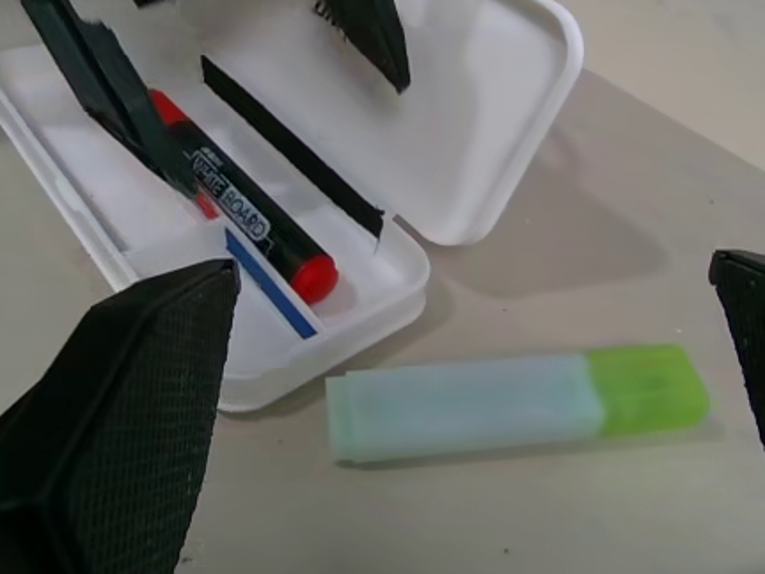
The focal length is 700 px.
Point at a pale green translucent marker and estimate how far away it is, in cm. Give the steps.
Position in the image: (425, 411)
Edges: (513, 359), (522, 445)
Size in the image = sqrt((522 - 513)**2 + (445 - 359)**2) = 86 px
Actual size ~ 2.5 cm
Depth = focal length * actual size / size in the image = 700 * 2.5 / 86 = 20.3 cm
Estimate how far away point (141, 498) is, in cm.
6.7
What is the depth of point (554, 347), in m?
0.229
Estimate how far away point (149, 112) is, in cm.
20.6
